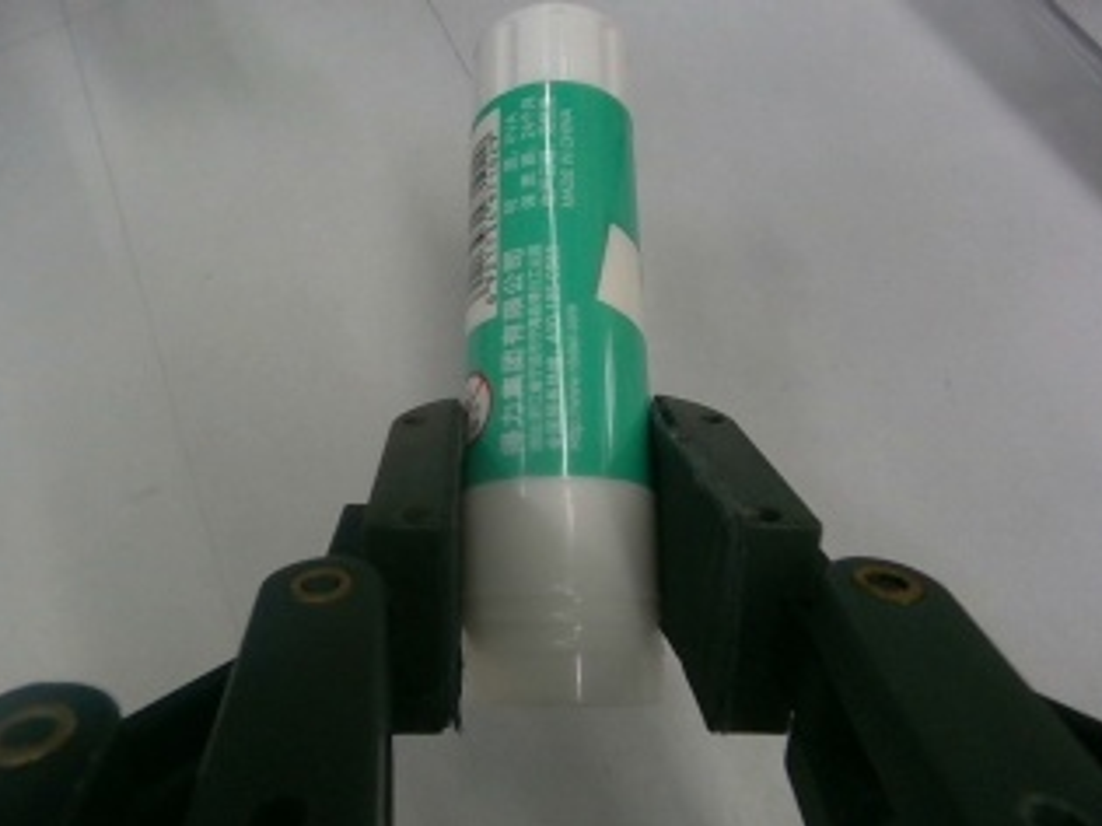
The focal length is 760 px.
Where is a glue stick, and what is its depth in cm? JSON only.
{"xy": [557, 502], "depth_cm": 7.6}
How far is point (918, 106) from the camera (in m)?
0.17
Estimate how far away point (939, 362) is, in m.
0.15
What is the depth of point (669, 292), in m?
0.16
